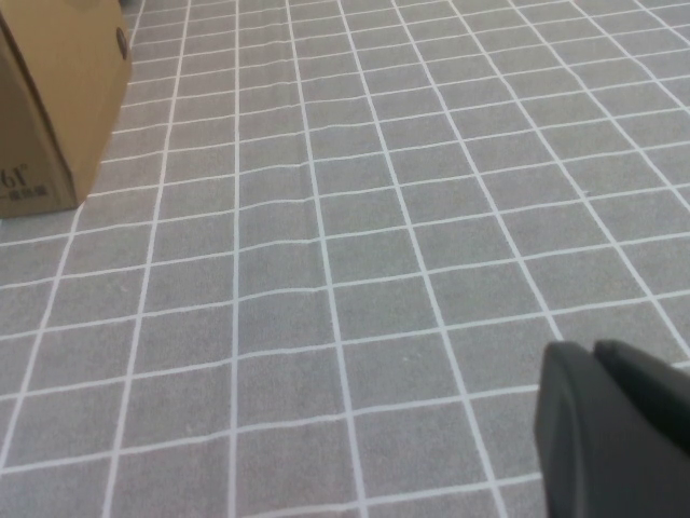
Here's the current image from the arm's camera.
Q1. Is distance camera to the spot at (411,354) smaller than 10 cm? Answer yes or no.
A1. no

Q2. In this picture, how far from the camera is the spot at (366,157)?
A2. The camera's distance to the spot at (366,157) comes out to 41.8 cm.

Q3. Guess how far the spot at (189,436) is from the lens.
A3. From the lens, the spot at (189,436) is about 27.1 cm away.

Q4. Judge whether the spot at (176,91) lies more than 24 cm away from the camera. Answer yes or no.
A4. yes

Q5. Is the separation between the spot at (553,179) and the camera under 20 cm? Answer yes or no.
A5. no

